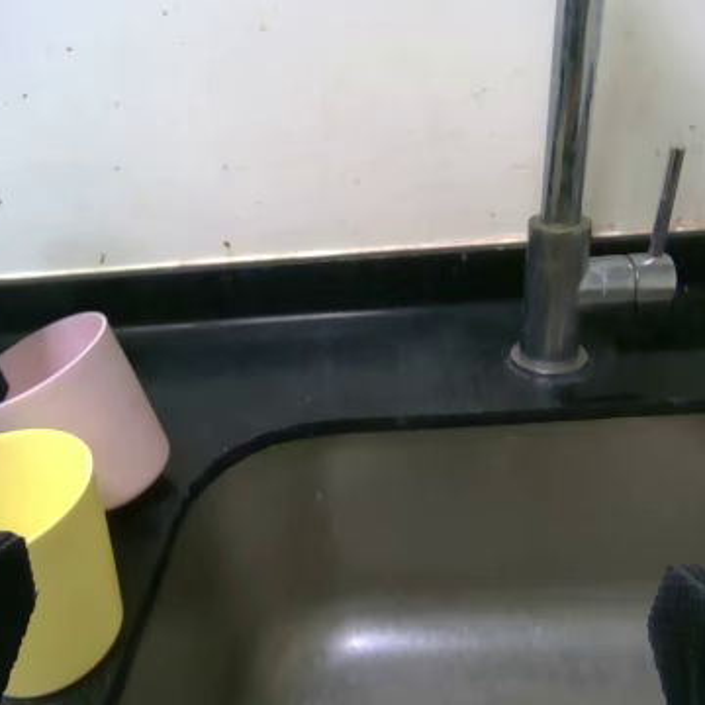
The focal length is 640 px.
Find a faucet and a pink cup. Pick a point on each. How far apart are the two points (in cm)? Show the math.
Faucet: at (572, 281), depth ≈ 38.5 cm
Pink cup: at (77, 394), depth ≈ 29.0 cm
Offset in the image plane ≈ 26.6 cm
Depth offset = 38.5 - 29.0 = 9.5 cm
Straight-line distance = sqrt(offset in the image plane^2 + depth offset^2) = sqrt(26.6^2 + 9.5^2) = 28.2 cm
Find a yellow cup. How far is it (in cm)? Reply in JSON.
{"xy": [12, 482], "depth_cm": 26.3}
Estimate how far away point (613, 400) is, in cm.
38.8
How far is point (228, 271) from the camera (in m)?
0.483
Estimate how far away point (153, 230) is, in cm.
48.4
